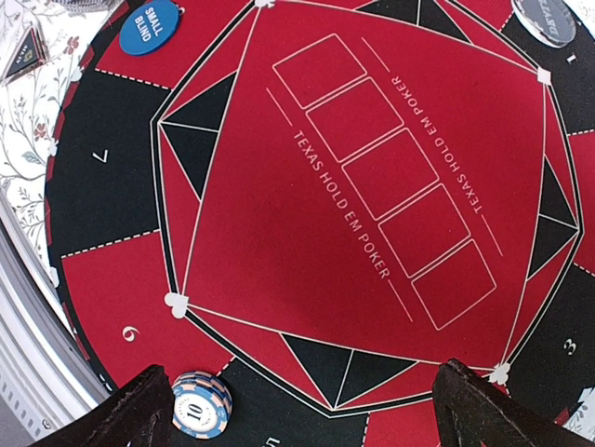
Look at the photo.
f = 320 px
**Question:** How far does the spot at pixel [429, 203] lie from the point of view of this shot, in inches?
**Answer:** approximately 6.5 inches

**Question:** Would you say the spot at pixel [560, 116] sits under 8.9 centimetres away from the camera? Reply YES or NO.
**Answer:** NO

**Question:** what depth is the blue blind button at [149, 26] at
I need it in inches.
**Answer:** approximately 7.0 inches

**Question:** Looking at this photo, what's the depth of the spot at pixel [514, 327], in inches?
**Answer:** approximately 6.3 inches

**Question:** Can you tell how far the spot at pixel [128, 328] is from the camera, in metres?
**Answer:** approximately 0.176 metres

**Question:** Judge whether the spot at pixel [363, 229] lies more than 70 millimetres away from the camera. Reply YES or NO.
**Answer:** YES

